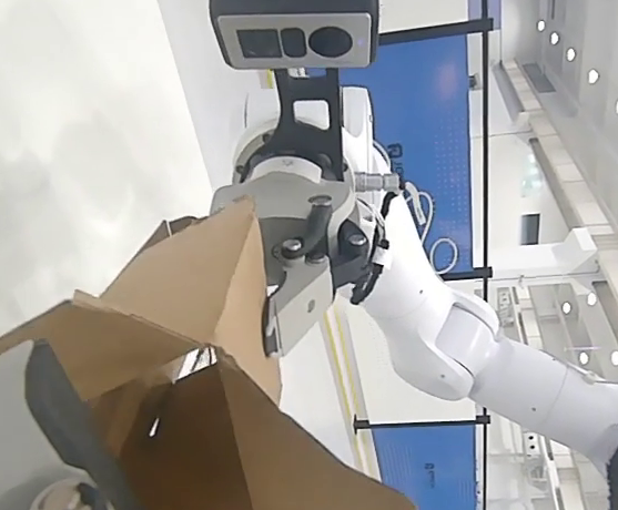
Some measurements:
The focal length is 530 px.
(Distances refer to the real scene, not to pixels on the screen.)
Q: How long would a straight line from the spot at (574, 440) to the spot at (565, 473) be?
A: 204.6 inches
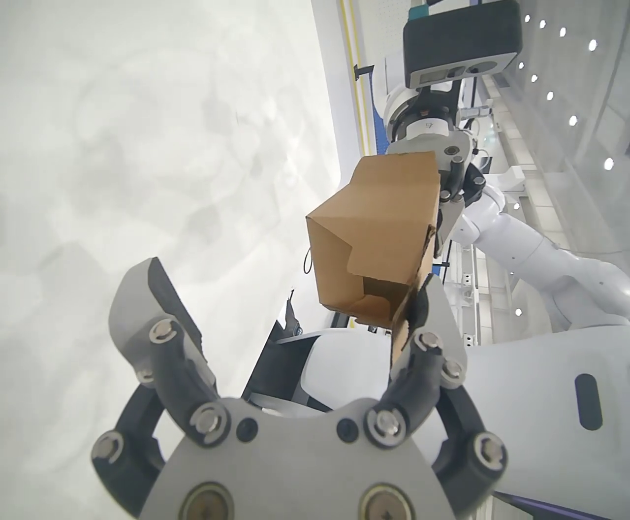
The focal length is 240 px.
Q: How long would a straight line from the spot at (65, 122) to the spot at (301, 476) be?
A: 9.5 inches
